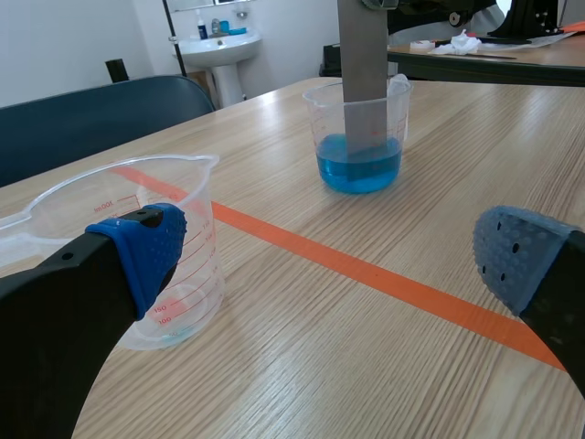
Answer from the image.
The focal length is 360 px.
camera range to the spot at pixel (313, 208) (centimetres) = 31.8
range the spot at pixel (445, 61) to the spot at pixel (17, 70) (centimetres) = 175.6
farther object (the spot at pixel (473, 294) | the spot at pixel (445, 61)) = spot at pixel (445, 61)
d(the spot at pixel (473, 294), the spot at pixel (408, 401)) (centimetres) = 8.3
